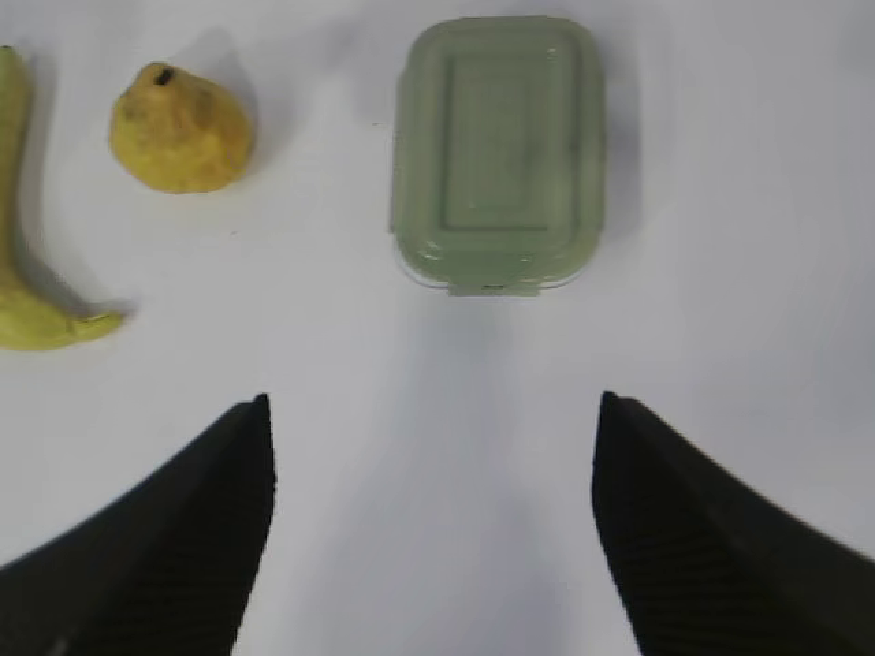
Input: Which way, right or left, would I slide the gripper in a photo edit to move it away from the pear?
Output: right
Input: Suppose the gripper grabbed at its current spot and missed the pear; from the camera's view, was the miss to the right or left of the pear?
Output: right
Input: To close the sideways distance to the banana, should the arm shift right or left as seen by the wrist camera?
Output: left
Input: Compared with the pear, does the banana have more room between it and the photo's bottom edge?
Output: no
